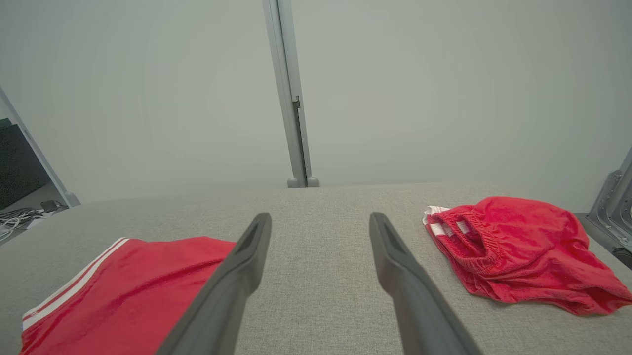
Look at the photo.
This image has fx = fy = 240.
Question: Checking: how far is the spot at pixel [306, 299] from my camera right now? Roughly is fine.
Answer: approx. 269 mm

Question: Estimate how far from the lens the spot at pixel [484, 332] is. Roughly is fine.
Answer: approx. 224 mm

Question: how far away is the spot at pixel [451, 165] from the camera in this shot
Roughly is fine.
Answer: approx. 775 mm

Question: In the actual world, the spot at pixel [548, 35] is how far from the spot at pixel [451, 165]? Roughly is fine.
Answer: approx. 399 mm

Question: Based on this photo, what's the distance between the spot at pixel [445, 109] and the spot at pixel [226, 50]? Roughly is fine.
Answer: approx. 650 mm

